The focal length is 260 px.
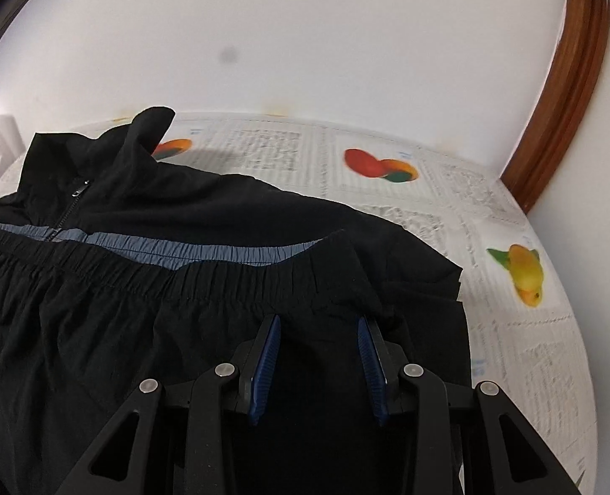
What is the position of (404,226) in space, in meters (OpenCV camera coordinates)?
(0.072, -0.016, 0.181)

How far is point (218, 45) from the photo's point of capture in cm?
22.5

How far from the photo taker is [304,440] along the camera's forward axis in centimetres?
9.1

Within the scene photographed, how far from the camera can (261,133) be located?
0.841ft

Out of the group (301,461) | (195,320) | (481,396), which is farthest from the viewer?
(195,320)

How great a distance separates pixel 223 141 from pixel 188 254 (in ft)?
0.462

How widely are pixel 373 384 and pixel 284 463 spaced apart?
0.056 metres

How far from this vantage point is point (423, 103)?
0.866 ft

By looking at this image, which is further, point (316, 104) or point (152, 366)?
point (316, 104)

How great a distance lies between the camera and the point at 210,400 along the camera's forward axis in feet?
0.210

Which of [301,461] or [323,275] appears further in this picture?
[323,275]

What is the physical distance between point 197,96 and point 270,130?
0.120 metres

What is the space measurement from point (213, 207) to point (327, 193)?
84 mm

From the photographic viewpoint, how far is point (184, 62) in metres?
0.237

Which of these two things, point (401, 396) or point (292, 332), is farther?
point (292, 332)

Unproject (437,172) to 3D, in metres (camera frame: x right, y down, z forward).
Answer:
(0.141, -0.081, 0.247)

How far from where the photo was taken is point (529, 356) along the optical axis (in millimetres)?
113

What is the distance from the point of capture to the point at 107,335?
0.378ft

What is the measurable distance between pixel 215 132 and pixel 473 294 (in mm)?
282

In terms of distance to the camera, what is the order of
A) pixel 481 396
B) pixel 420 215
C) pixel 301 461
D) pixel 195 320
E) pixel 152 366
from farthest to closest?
pixel 420 215, pixel 195 320, pixel 152 366, pixel 301 461, pixel 481 396

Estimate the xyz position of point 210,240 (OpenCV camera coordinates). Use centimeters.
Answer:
(-6.1, -0.4, 16.1)

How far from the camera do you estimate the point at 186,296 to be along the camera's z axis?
0.453 ft

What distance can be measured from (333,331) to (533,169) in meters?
0.390
